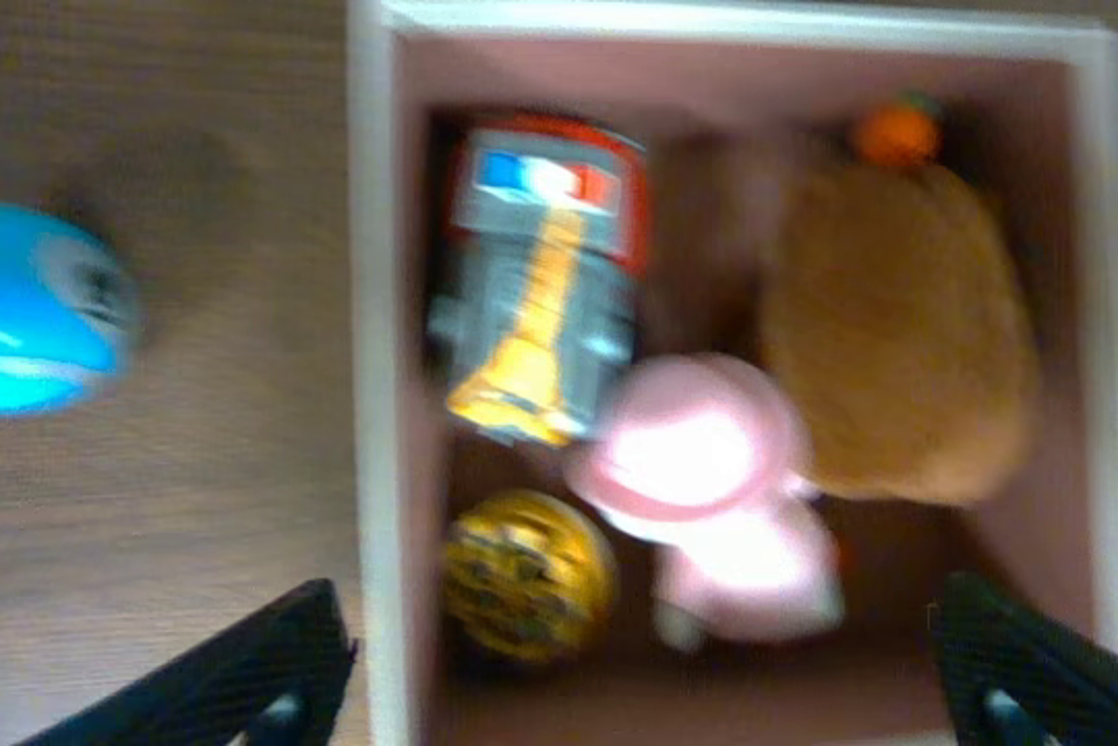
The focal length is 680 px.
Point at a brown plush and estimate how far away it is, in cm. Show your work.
Location: (897, 338)
Opposite edges: (899, 175), (899, 496)
Size in the image = 496 − 175 = 321 px
Real size ≈ 9.7 cm
Depth = focal length × real size / size in the image = 680 × 9.7 / 321 = 20.5 cm
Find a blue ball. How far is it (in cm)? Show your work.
Location: (59, 291)
Opposite edges: (61, 222), (61, 407)
Size in the image = 407 − 222 = 185 px
Real size ≈ 5.5 cm
Depth = focal length × real size / size in the image = 680 × 5.5 / 185 = 20.2 cm
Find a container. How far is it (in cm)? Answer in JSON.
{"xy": [671, 69], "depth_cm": 19.3}
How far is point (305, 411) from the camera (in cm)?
23.7
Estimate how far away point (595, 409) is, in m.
0.18
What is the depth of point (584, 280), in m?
0.18
